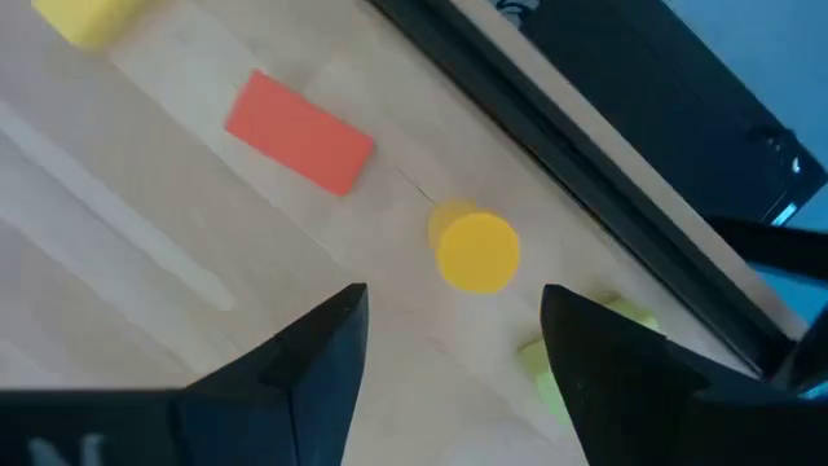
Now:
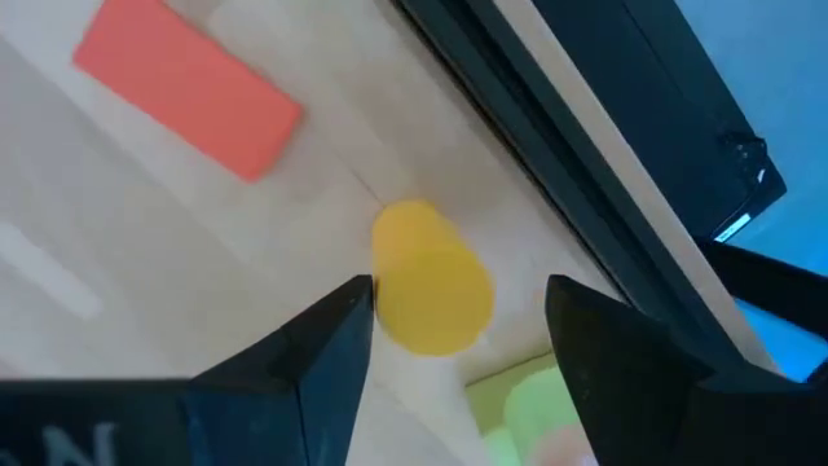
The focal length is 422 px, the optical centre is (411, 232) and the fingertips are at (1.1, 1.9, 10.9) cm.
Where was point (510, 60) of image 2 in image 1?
[514, 83]
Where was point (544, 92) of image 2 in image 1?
[543, 104]
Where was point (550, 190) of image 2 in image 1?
[569, 185]
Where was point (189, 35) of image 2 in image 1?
[297, 101]
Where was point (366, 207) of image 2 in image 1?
[423, 207]
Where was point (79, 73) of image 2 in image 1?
[227, 134]
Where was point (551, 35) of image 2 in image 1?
[543, 62]
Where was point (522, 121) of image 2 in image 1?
[532, 129]
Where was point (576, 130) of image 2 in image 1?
[574, 129]
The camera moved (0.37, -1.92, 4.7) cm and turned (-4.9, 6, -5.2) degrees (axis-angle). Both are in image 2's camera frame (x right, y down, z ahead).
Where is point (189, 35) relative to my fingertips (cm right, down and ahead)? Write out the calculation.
Same point in image 1: (297, 101)
Lens distortion: small
Without the rotation = (297, 101) rotated by (4.9, -6, 5.2) degrees = (258, 42)
Parallax in x = 258 - 189 = 69 px
Pixels from centre = 258 - 411 = -153 px
Depth = (focal length * move right - pixels from centre * move ahead) / parallax = (422 * 0.37 - (-153) * 4.7) / 69 = (156.14 - (-719.1)) / 69 = 875.24 / 69 = 12.7 cm
Right of the camera = (x - centre x) * depth / focal length = (189 - 411) * 12.7 / 422 = -6.7 cm
Down from the camera = (y - centre y) * depth / focal length = (35 - 232) * 12.7 / 422 = -5.9 cm
From the fingertips = (right, down, depth) - fingertips = (-6.7, -5.9, 12.7) - (1.1, 1.9, 10.9) = (-7.8, -7.8, 1.8) cm
Would closing now pinch that exact spot? no
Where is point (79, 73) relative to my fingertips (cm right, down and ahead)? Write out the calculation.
Same point in image 1: (227, 134)
Lens distortion: small
Without the rotation = (227, 134) rotated by (4.9, -6, 5.2) degrees = (178, 69)
Parallax in x = 178 - 79 = 99 px
Pixels from centre = 178 - 411 = -233 px
Depth = (focal length * move right - pixels from centre * move ahead) / parallax = (422 * 0.37 - (-233) * 4.7) / 99 = (156.14 - (-1095.1)) / 99 = 1251.24 / 99 = 12.6 cm
Right of the camera = (x - centre x) * depth / focal length = (79 - 411) * 12.6 / 422 = -9.9 cm
Down from the camera = (y - centre y) * depth / focal length = (73 - 232) * 12.6 / 422 = -4.7 cm
From the fingertips = (right, down, depth) - fingertips = (-9.9, -4.7, 12.6) - (1.1, 1.9, 10.9) = (-11.0, -6.6, 1.7) cm
Would closing now pinch that exact spot? no
